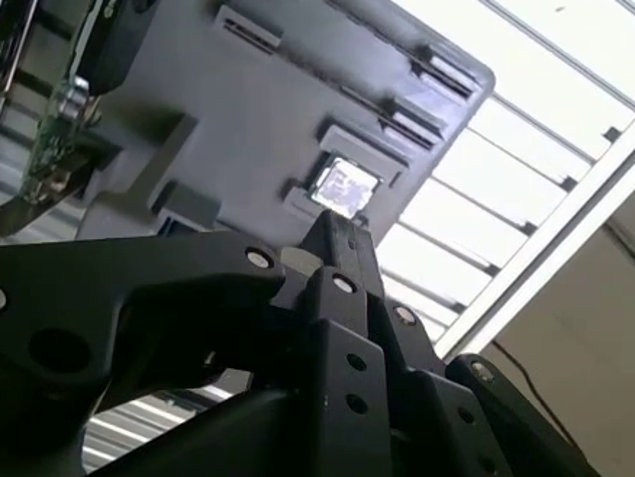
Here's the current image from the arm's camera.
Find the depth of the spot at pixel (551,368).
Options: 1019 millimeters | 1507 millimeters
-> 1507 millimeters
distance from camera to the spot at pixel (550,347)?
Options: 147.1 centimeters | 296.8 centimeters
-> 147.1 centimeters
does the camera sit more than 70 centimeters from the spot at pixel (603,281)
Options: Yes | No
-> Yes
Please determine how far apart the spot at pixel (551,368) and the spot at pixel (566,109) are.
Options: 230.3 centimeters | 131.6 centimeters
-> 131.6 centimeters
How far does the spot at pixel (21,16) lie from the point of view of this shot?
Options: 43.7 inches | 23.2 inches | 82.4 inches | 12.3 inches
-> 12.3 inches
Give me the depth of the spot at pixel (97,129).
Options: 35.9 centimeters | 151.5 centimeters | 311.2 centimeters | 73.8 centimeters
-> 35.9 centimeters
